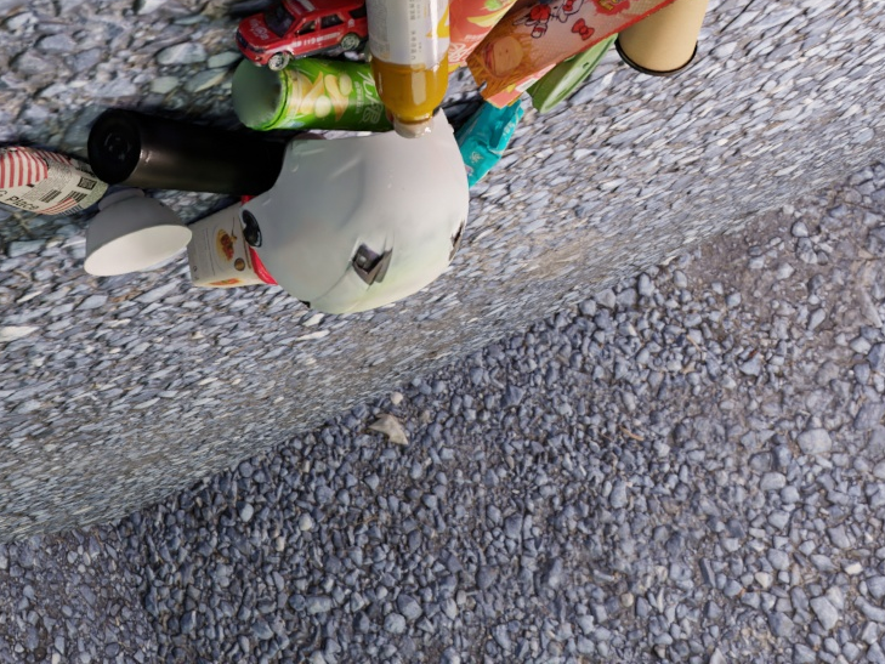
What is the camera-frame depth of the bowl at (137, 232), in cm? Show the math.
Edge pixels: (85, 233), (191, 233)
Physical span across the line of sight ≈ 11.3 cm
Span in the image = 191 - 85 = 106 px
Focal length ≈ 1110 px
Distance = focal length × physical span / span in the image = 1110 × 11.3 / 106 = 118.3 cm
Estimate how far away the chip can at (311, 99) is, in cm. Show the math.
Edge pixels: (231, 93), (377, 94)
Physical span across the line of sight ≈ 14.1 cm
Span in the image = √((377 - 231)² + (94 - 93)²) = 146 px
Distance = focal length × physical span / span in the image = 1110 × 14.1 / 146 = 107.2 cm
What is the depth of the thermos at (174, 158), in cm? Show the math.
Edge pixels: (87, 143), (281, 170)
Physical span across the line of sight ≈ 19.2 cm
Span in the image = √((281 - 87)² + (170 - 143)²) = 196 px
Distance = focal length × physical span / span in the image = 1110 × 19.2 / 196 = 108.7 cm
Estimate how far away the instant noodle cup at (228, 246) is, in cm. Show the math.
Edge pixels: (191, 282), (275, 282)
Physical span across the line of sight ≈ 10.1 cm
Span in the image = 275 - 191 = 84 px
Distance = focal length × physical span / span in the image = 1110 × 10.1 / 84 = 133.5 cm
